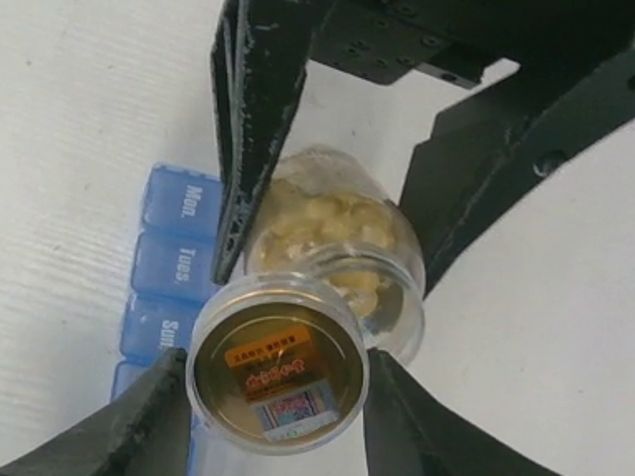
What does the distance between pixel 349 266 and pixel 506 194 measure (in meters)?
0.050

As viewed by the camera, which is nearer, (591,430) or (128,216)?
(128,216)

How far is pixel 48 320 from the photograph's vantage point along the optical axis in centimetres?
28.0

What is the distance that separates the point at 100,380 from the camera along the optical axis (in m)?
0.283

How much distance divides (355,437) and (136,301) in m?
0.132

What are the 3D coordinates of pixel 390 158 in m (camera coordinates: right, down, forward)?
(0.038, -0.042, 0.349)

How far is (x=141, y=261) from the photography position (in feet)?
0.900

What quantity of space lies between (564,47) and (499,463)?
11.2 cm

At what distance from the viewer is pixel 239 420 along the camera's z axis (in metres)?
0.141

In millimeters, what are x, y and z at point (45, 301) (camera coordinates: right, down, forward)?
(-121, 28, 280)

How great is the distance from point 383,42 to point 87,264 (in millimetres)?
172

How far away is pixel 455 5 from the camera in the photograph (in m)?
0.157

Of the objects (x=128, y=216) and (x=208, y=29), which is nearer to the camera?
(x=128, y=216)

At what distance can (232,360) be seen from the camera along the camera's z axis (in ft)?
0.447

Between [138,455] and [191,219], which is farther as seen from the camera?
[191,219]

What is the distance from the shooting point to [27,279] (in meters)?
0.279

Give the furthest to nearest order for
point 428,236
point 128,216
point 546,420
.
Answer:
point 546,420 → point 128,216 → point 428,236

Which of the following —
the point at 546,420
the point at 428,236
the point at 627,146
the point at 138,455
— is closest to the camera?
the point at 138,455

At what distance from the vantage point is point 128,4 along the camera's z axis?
1.024ft

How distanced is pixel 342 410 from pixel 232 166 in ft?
0.242

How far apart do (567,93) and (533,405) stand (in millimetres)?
253

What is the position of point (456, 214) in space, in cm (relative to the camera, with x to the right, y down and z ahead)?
(3.8, -0.6, 18.3)

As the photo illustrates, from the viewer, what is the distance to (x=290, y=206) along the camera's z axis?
0.600 feet
